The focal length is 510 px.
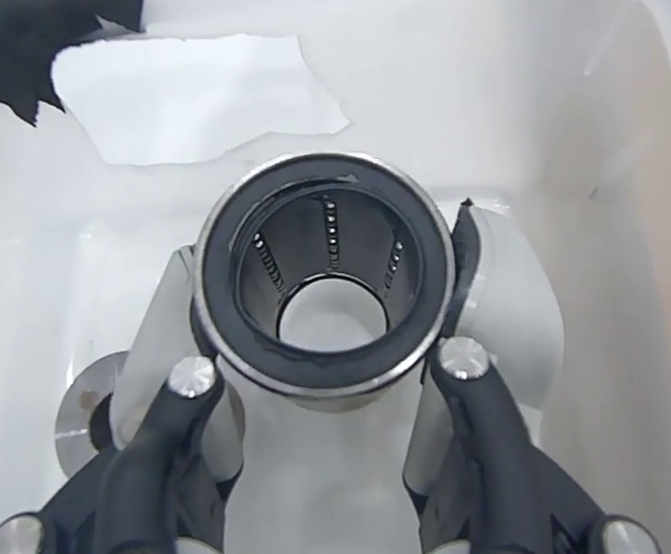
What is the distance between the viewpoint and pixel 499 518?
67 millimetres

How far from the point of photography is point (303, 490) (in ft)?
0.562

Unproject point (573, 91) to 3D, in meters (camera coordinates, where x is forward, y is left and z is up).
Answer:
(0.128, -0.061, 0.048)

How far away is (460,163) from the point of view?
17.4 centimetres

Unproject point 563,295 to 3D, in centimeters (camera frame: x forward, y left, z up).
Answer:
(15.9, -7.1, -0.6)

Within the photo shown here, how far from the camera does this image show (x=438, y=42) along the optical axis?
117 millimetres

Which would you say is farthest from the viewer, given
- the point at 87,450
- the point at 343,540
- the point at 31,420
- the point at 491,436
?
the point at 31,420

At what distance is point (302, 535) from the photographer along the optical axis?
0.168 metres

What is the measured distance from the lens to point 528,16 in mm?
109

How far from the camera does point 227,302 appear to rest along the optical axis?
0.334 ft

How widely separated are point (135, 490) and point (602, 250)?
0.384 ft

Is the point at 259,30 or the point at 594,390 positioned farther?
the point at 594,390

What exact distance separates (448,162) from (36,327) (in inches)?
6.55

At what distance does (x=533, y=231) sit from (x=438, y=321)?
97mm

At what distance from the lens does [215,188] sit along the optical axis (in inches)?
7.37

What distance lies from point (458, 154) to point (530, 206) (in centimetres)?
3.5

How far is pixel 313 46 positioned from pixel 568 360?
12.0cm

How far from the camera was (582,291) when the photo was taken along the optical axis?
5.66 inches

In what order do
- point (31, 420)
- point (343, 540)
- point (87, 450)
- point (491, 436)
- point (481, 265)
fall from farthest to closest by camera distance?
point (31, 420)
point (343, 540)
point (87, 450)
point (481, 265)
point (491, 436)

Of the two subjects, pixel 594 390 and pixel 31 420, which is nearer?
pixel 594 390

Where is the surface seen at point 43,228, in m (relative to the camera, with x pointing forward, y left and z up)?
(0.202, 0.118, 0.019)

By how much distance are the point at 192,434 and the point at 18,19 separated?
0.330 feet

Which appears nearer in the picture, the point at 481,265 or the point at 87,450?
the point at 481,265
